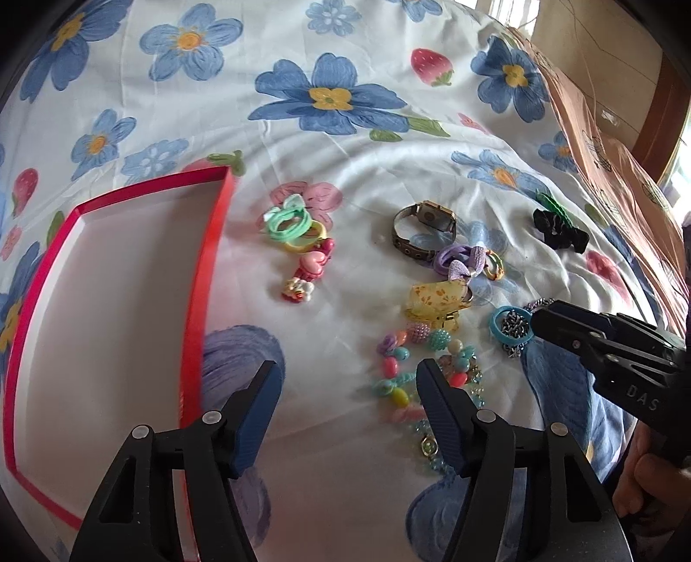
> does the spot at (302, 128) sit further than 20 cm away from the lens
yes
> Of the two, the spot at (273, 286) and the spot at (364, 249), which one is farther back? Reply in plain English.
Of the two, the spot at (273, 286) and the spot at (364, 249), the farther is the spot at (364, 249).
> depth of the spot at (232, 198) relative to the spot at (137, 263), how much more
Report lengths in centimetres. Reply in plain English.
Relative to the spot at (137, 263), the spot at (232, 198) is further back by 7.2 cm.
> From the viewpoint of this shot, is the spot at (521, 173) under 20 cm away?
no
> What depth does the camera see the spot at (366, 439) at, in centimetres? Reply in plain English.
The spot at (366, 439) lies at roughly 12.5 cm from the camera.
> In the actual world, the spot at (137, 263) is how far from the spot at (232, 198), in centimetres? Reply in plain English.
The distance of the spot at (137, 263) from the spot at (232, 198) is about 11.6 cm.
